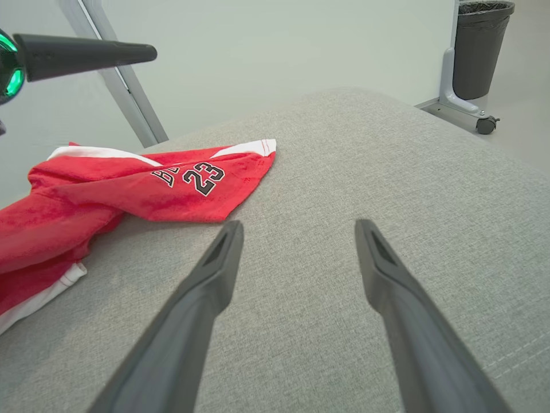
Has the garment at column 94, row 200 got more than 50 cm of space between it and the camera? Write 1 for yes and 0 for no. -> 0
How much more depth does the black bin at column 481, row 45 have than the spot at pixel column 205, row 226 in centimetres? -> 64.4 cm farther.
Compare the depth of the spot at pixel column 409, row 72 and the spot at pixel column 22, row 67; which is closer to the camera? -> The spot at pixel column 22, row 67, it seems.
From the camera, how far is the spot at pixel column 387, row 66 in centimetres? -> Estimated at 83.8 cm.
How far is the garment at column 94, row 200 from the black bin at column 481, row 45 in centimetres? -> My estimate is 120.9 cm.
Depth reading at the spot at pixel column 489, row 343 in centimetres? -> Maybe 15.2 cm.
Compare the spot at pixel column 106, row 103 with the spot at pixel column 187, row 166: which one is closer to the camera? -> The spot at pixel column 187, row 166, it seems.
